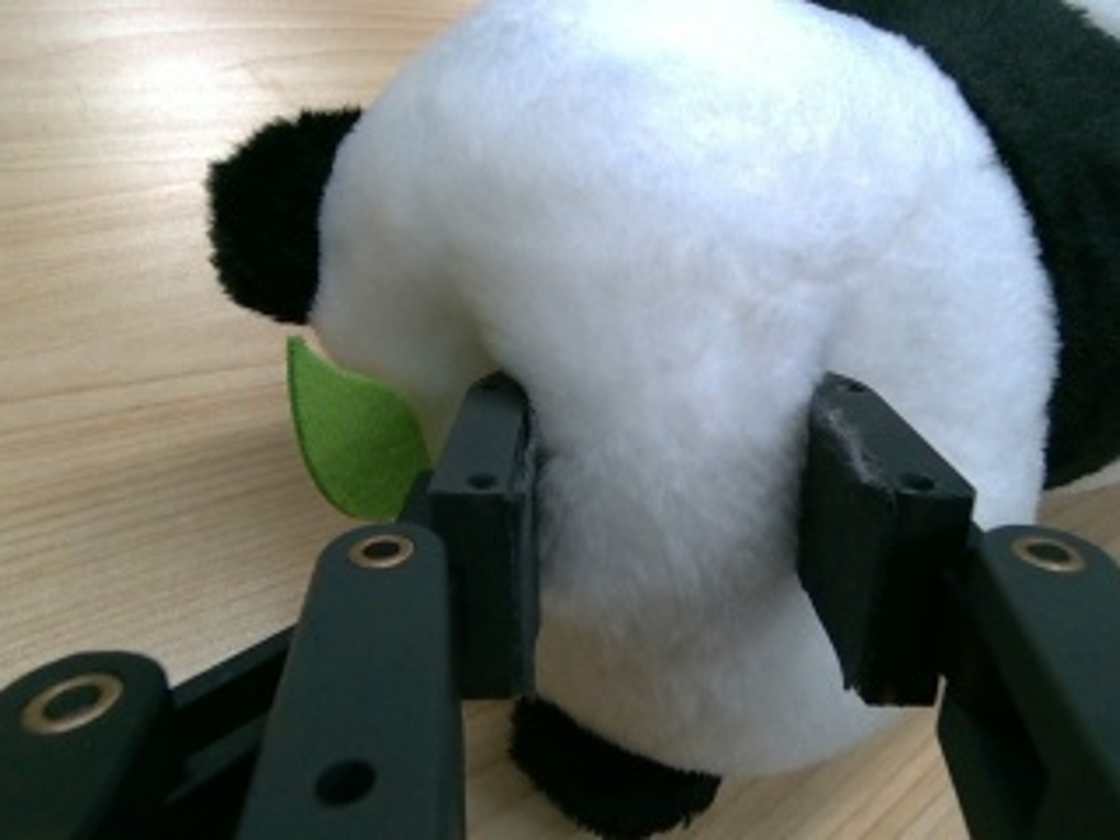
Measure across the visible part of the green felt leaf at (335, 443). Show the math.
Physical size ≈ 1.8 cm
Edges: (314, 481), (370, 384)
Apparent size = sqrt((370 - 314)^2 + (481 - 384)^2) = 112 px
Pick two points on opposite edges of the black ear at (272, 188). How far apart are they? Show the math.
Physical size ≈ 3.2 cm
Edges: (243, 305), (289, 121)
Apparent size = sqrt((289 - 243)^2 + (305 - 121)^2) = 190 px
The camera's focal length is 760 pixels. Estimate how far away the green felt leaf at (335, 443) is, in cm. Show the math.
Depth = focal length * physical size / apparent size = 760 * 1.8 / 112 = 12.2 cm
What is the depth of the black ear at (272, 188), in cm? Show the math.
Depth = focal length * physical size / apparent size = 760 * 3.2 / 190 = 12.8 cm
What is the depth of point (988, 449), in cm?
10.3
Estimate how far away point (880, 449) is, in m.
0.08
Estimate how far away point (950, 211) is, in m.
0.11
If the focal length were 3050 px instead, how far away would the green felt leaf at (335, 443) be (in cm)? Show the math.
Depth = focal length * physical size / apparent size = 3050 * 1.8 / 112 = 49.0 cm
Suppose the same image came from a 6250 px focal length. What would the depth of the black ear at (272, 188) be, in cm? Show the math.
Depth = focal length * physical size / apparent size = 6250 * 3.2 / 190 = 105.3 cm
